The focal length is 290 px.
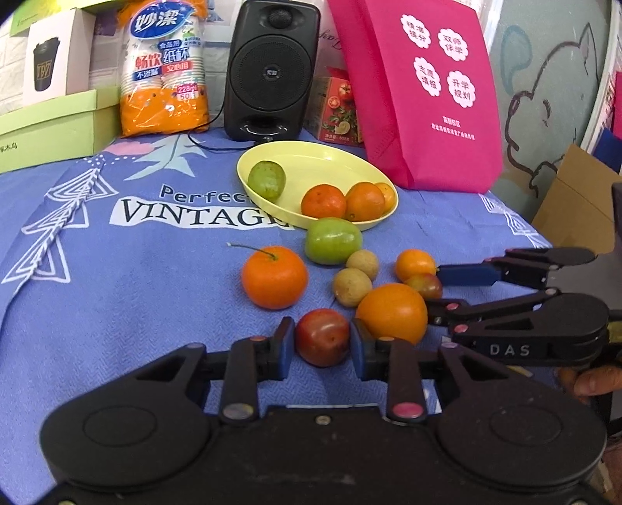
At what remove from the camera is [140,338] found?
0.441ft

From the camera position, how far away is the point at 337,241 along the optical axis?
214 millimetres

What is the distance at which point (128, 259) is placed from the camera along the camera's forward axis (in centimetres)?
17.6

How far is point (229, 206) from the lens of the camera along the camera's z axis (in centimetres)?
26.4

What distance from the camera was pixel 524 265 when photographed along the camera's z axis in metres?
0.17

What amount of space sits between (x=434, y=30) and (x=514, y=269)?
46.7 centimetres

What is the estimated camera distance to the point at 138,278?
167 millimetres

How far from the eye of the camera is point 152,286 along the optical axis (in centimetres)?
16.6

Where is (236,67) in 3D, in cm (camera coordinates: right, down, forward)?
(-12.0, -26.3, 32.9)

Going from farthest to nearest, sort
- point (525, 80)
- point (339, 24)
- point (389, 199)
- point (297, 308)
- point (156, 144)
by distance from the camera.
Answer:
point (525, 80), point (339, 24), point (156, 144), point (389, 199), point (297, 308)

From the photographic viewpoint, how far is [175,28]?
29.3cm

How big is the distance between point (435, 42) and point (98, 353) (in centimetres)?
60.2

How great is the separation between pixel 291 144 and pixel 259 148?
0.05 metres

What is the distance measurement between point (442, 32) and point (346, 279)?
0.51 meters

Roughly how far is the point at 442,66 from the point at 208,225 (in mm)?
463

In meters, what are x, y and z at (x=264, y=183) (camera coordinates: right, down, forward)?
(-0.054, -0.068, 0.261)

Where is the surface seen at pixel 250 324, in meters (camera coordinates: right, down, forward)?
(-0.043, 0.041, 0.166)

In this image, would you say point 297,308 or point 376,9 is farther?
point 376,9

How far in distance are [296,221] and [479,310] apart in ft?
0.55

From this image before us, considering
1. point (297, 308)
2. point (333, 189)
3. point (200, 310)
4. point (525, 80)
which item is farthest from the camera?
point (525, 80)

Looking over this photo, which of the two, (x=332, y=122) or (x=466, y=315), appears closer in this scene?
(x=466, y=315)

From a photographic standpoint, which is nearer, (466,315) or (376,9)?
(466,315)

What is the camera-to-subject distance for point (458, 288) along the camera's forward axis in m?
0.23
